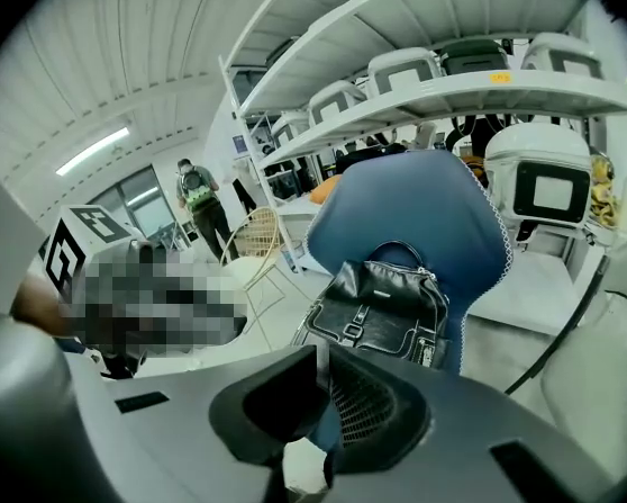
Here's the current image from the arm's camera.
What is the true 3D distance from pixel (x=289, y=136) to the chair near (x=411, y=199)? I get 1049mm.
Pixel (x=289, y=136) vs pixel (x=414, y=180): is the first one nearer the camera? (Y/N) N
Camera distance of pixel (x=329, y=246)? Looks like 459mm.
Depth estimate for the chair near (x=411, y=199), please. I'd estimate 329mm.
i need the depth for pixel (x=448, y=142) Somewhere near 907mm.
